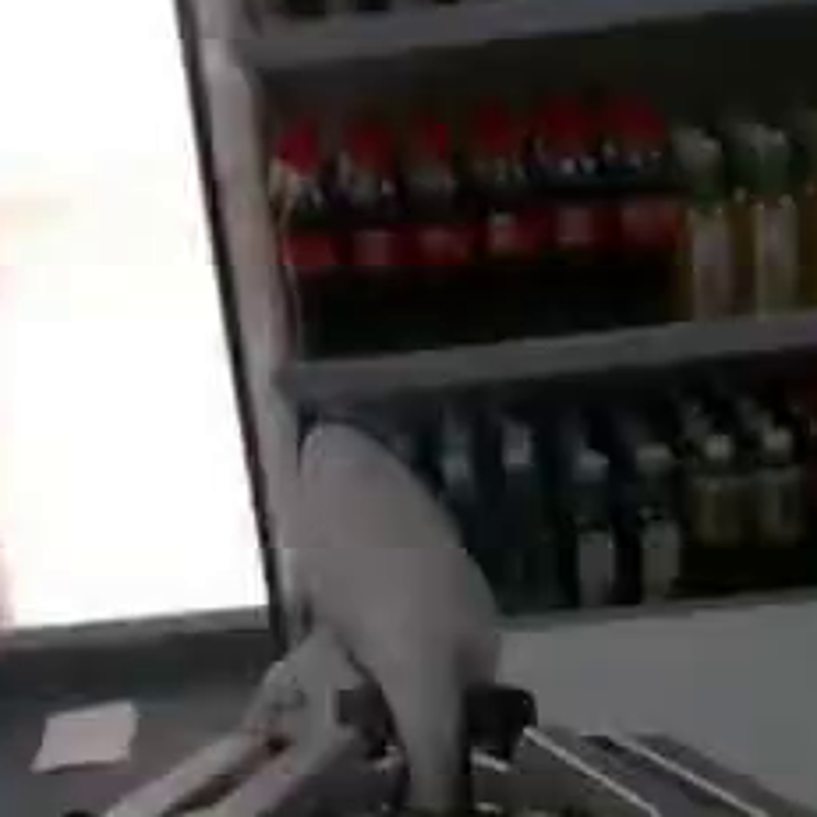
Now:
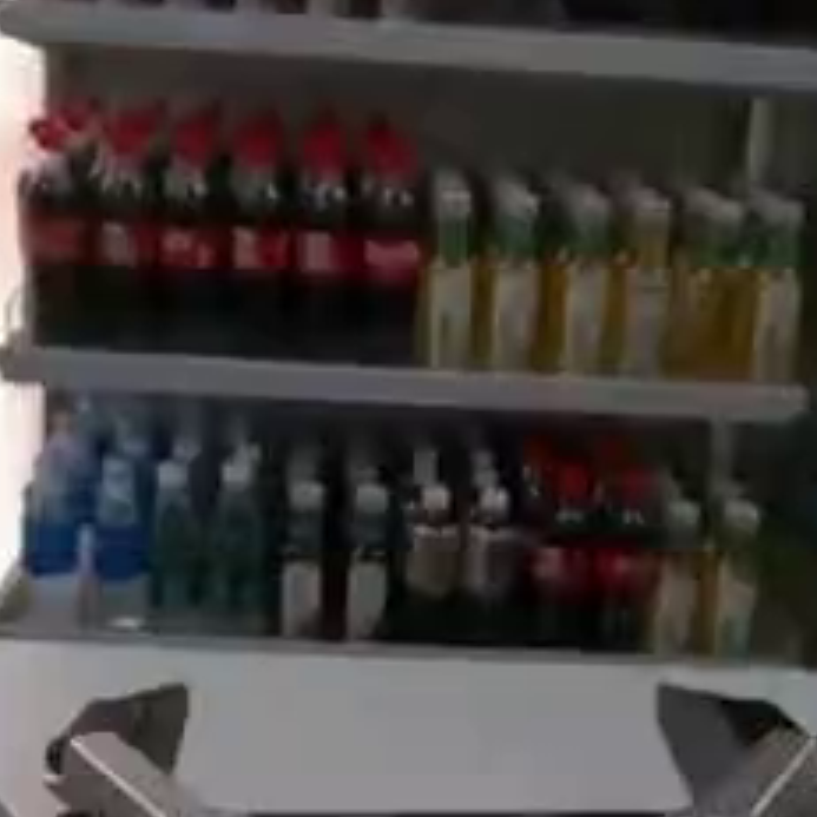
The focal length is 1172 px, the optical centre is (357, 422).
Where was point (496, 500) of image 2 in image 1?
[778, 442]
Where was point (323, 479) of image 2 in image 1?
[600, 449]
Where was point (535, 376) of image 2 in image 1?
[807, 312]
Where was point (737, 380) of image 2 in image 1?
out of view
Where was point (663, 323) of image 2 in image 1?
out of view
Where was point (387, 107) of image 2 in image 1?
[590, 71]
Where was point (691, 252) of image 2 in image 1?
out of view
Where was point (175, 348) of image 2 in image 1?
[446, 341]
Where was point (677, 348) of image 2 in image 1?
out of view
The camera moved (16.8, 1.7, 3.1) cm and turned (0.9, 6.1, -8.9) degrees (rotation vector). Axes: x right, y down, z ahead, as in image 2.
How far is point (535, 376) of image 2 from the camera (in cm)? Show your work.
Match in image 1: (807, 312)
Lens distortion: small
Without the rotation = (807, 312) rotated by (-0.9, -6.1, 8.9) degrees = (679, 393)
Shift in x = 679 - 535 = 144 px
Pixels from centre = 679 - 357 = 322 px
Depth = (focal length * move right - pixels from centre * move ahead) / shift = (1172 * 16.8 - 322 * 3.1) / 144 = (19689.6 - 998.2) / 144 = 18691.4 / 144 = 129.8 cm
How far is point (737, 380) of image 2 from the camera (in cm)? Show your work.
Match in image 1: out of view, so can't triangulate
Depth by eye ~ 130.1 cm
